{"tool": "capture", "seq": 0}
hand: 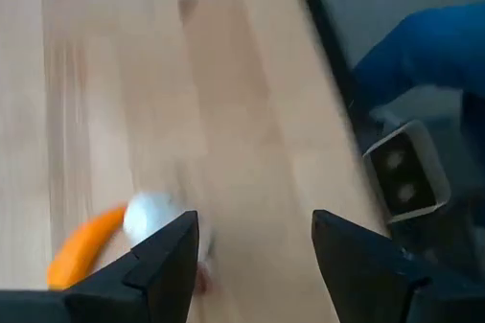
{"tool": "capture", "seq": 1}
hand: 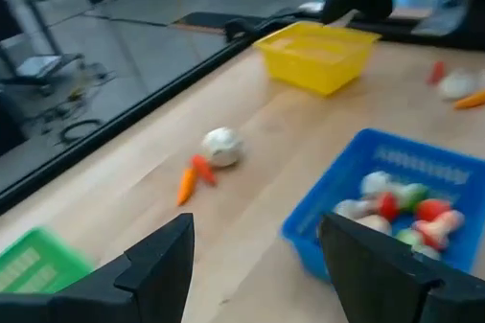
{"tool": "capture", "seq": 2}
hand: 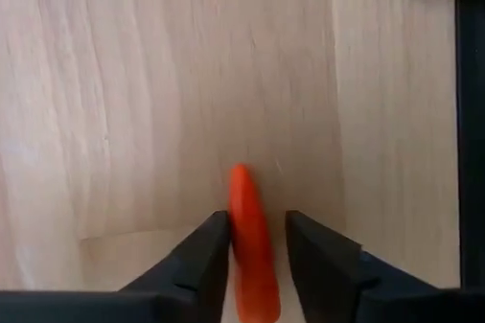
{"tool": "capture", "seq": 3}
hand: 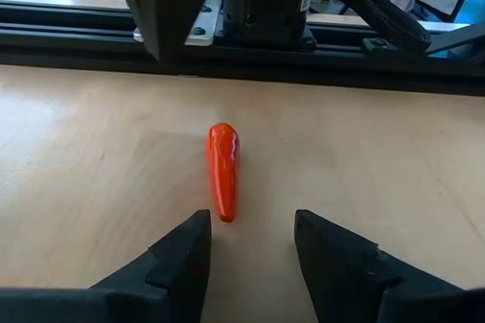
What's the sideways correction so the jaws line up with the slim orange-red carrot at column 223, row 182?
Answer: Looks like 1.1 cm left.
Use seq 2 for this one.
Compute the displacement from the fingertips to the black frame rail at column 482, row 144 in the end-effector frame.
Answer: 7.8 cm right, 2.9 cm up and 0.7 cm forward to reach the black frame rail at column 482, row 144.
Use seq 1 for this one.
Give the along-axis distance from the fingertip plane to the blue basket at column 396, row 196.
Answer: Around 16.8 cm forward.
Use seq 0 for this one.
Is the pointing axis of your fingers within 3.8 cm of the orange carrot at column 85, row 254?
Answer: no
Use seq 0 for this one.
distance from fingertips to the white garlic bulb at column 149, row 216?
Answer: The fingertips are 5.5 cm from the white garlic bulb at column 149, row 216.
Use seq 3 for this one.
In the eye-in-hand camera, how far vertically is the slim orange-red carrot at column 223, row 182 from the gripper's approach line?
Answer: The slim orange-red carrot at column 223, row 182 is 1.9 cm up.
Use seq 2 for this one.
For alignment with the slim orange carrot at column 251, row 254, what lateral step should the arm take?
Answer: Should be 0.2 cm left.
